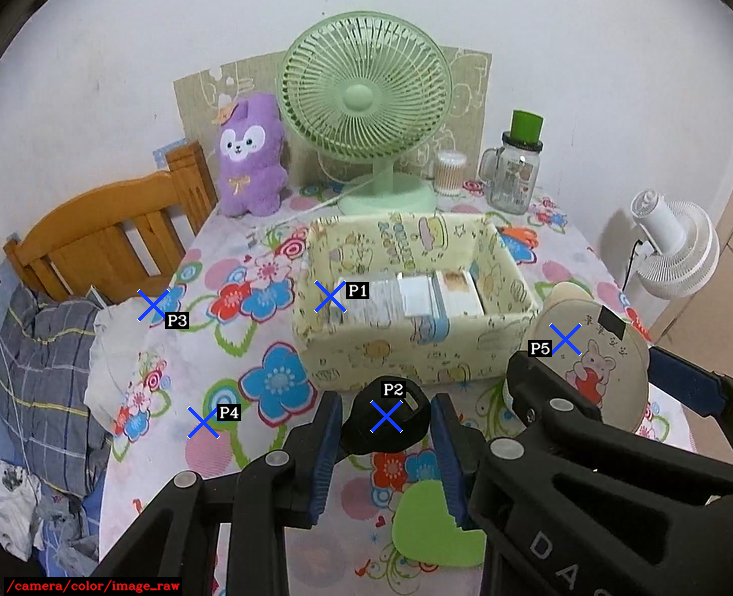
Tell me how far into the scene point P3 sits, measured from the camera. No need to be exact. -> 486 millimeters.
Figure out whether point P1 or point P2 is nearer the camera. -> Point P2.
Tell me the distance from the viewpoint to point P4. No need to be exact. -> 270 millimeters.
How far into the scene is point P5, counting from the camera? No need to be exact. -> 113 millimeters.
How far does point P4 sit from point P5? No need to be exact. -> 319 millimeters.
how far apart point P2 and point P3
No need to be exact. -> 554 millimeters.
